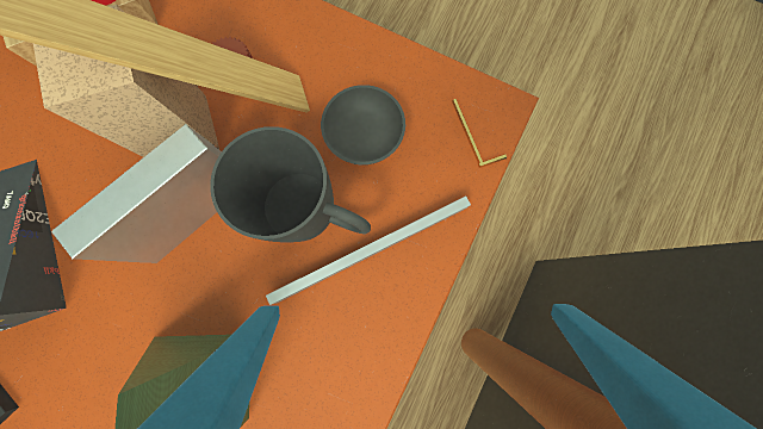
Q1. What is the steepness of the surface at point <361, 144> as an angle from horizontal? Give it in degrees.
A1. about 0°

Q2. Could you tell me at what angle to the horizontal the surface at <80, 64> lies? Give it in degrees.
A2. about 0°

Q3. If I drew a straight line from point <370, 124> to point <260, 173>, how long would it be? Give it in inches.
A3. about 5 inches

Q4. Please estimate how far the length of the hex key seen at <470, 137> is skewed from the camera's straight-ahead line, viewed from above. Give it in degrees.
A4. about 20°

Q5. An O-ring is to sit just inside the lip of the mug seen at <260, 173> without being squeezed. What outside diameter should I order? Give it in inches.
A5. about 3 inches

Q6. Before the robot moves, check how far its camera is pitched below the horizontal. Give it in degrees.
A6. about 80°

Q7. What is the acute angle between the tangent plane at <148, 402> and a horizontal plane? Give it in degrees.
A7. about 90°

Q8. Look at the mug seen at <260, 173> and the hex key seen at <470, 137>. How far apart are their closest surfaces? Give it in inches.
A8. about 6 inches

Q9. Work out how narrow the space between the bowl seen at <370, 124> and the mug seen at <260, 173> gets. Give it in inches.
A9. about 1 inch

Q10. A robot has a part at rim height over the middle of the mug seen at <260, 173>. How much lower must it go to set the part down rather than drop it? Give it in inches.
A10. about 4 inches

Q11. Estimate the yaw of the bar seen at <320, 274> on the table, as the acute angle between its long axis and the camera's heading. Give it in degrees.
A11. about 63°

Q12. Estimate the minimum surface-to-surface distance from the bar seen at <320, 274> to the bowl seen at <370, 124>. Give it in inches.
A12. about 3 inches

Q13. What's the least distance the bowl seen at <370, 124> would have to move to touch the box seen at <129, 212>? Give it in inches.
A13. about 3 inches

